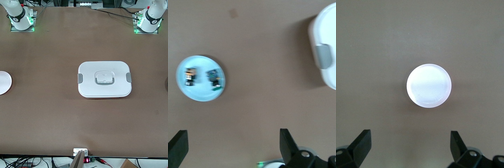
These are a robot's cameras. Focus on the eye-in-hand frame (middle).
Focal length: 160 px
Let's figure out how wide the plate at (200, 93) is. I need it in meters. 0.191 m
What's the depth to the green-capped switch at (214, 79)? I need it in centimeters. 57.4 cm
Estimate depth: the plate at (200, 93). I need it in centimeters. 62.4 cm
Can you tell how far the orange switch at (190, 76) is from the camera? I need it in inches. 22.9 in
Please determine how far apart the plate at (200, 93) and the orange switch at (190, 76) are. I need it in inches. 3.4 in
